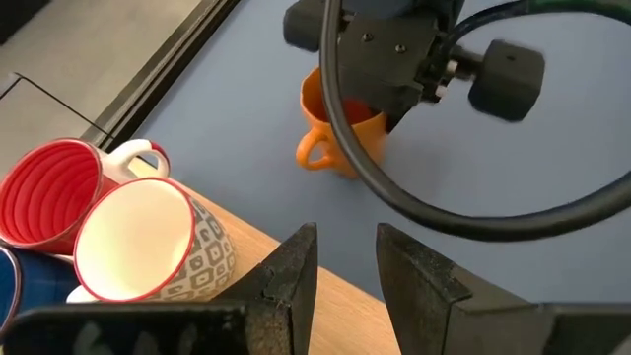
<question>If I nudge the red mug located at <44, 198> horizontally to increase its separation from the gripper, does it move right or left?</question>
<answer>Left</answer>
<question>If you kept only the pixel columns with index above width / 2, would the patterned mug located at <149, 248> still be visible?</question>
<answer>No</answer>
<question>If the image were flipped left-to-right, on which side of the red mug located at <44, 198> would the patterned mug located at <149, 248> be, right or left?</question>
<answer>Left</answer>
